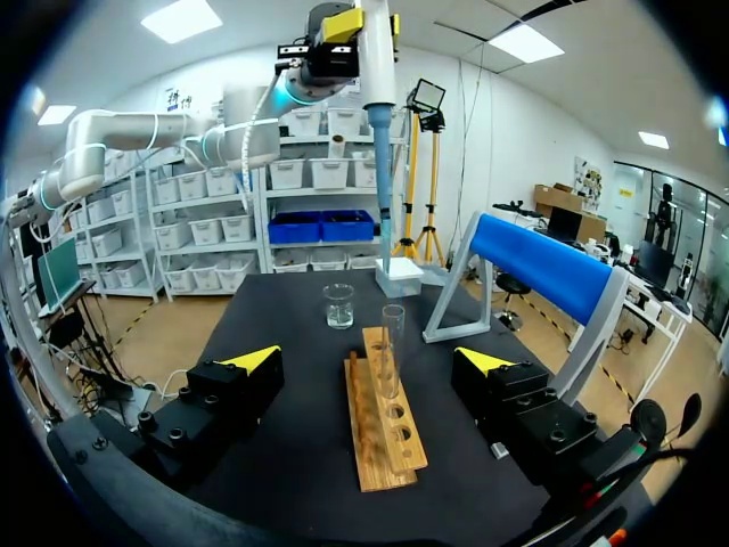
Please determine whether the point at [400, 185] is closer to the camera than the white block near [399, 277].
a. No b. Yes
a.
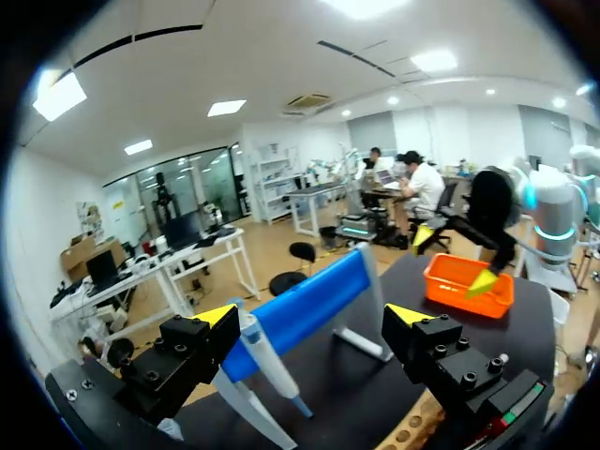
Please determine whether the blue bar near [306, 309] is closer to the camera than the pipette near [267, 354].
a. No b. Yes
a.
